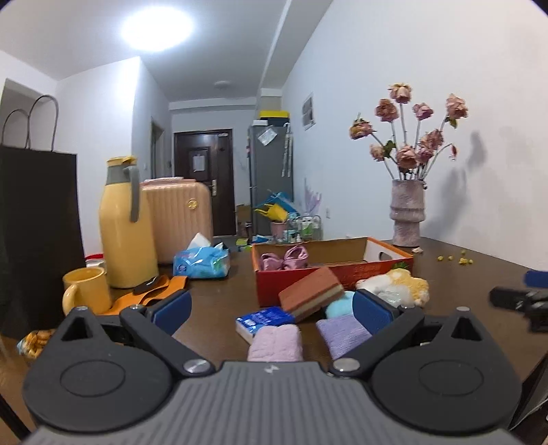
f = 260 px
the spot at (236, 340) z distance from camera = 1.1 feet.
the spot at (456, 273) observed depth = 1.7 feet.
the spot at (381, 179) distance from lens = 4.4 feet.
depth excess of the spot at (325, 205) over the spot at (75, 208) = 6.0 feet.
the spot at (96, 105) camera depth = 7.5 feet.
depth of the spot at (314, 187) = 8.4 feet.
